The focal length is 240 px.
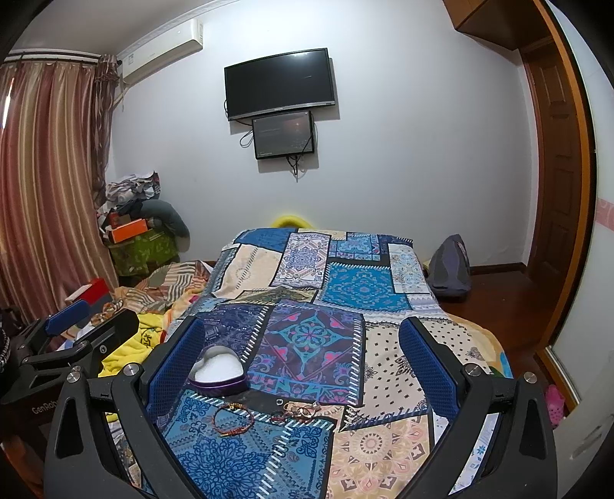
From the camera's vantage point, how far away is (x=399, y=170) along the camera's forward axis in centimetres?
142.4

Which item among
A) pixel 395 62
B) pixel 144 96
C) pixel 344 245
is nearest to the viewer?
pixel 344 245

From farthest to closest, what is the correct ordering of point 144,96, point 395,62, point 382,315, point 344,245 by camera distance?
point 144,96 > point 395,62 > point 344,245 > point 382,315

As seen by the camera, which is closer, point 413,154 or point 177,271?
point 177,271

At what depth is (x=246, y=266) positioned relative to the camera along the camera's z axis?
0.835m

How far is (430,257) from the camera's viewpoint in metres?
1.614

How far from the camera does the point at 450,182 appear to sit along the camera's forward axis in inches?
54.32

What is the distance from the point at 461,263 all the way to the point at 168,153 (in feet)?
7.700

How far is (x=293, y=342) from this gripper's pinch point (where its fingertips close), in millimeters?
321

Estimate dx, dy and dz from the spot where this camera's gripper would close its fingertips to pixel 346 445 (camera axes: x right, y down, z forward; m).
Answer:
(0.062, 0.218, 0.105)

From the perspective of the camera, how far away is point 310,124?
1.340 metres

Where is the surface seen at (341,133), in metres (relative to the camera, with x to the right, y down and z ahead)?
(0.277, -0.791, 1.395)

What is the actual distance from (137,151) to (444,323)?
7.797 ft

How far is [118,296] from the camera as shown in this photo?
0.916 metres

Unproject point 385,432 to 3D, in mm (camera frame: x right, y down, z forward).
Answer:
(111, 228, 225)

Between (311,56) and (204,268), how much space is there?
1.487m

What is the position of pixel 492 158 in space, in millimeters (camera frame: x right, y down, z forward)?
(1453, -719, 1231)

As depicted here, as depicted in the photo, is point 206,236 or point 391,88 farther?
point 206,236

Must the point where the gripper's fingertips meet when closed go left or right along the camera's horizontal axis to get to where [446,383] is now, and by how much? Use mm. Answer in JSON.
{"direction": "right", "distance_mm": 53}

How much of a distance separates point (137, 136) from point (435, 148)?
2421 mm

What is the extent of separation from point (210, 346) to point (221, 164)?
1.487 meters

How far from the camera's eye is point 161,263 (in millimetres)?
1640

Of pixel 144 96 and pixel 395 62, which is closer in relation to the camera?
pixel 395 62

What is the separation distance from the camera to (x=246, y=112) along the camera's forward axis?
136.2cm

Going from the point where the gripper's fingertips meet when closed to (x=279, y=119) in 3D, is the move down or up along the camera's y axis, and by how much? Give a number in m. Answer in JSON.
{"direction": "up", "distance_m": 0.904}

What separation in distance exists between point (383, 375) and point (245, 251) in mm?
675

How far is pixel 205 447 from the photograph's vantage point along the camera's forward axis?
0.224m
